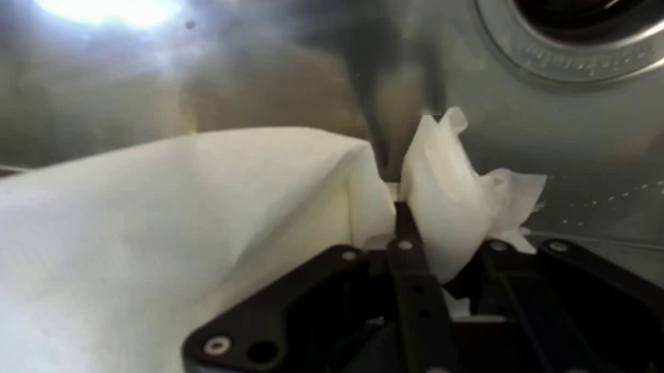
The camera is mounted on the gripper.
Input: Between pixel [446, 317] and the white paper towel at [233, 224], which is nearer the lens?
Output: pixel [446, 317]
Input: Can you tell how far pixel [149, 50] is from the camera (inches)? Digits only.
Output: 5.8
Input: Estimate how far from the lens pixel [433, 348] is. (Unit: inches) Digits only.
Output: 3.0
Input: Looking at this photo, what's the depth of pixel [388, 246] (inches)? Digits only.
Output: 5.0
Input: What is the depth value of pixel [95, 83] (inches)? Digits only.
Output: 6.0
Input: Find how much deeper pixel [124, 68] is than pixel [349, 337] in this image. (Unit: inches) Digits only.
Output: 1.2
